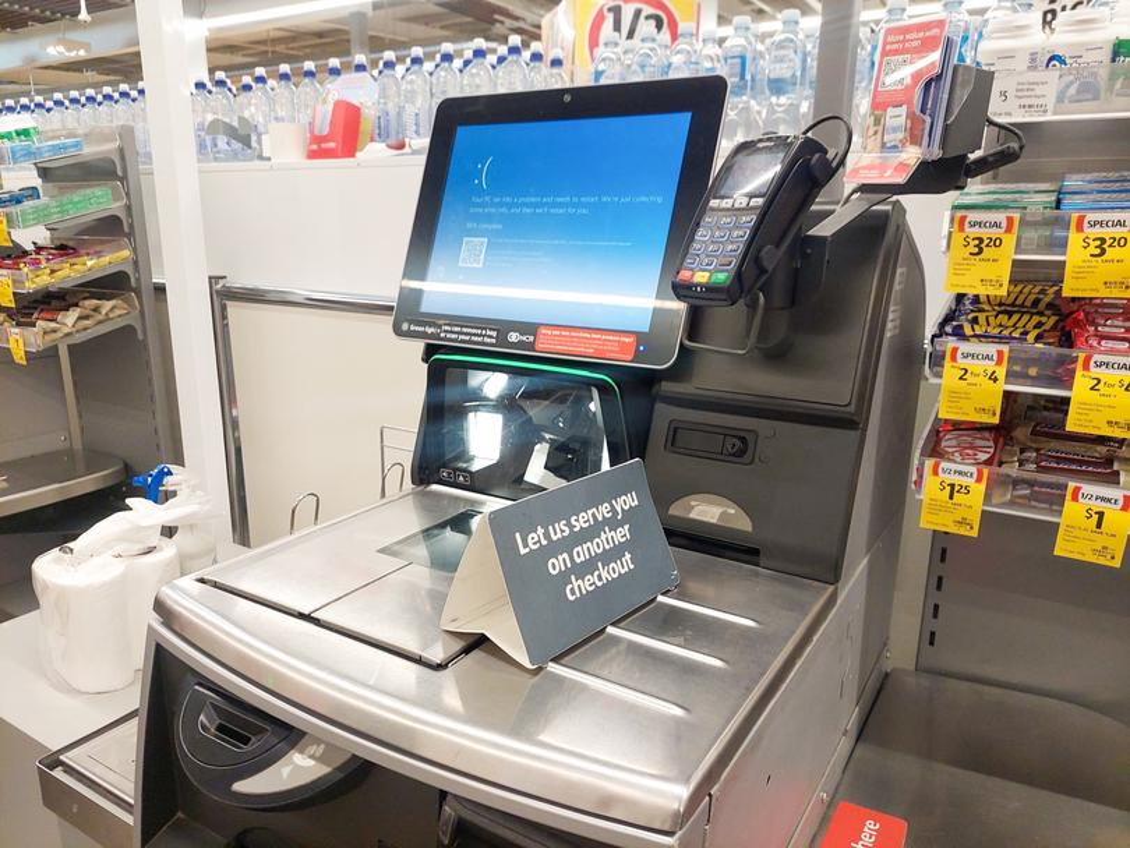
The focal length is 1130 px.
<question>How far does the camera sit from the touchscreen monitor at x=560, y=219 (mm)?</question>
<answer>1238 millimeters</answer>
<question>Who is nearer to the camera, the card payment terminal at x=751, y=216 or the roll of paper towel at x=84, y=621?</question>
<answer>the card payment terminal</answer>
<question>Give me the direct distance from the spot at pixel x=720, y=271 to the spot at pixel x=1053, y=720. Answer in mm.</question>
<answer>701 millimeters</answer>
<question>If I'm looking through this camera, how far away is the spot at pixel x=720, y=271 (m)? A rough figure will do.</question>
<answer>0.99 meters</answer>
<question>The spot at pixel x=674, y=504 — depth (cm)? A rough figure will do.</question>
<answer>115 centimeters</answer>
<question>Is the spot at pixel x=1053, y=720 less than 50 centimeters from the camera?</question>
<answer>nope</answer>
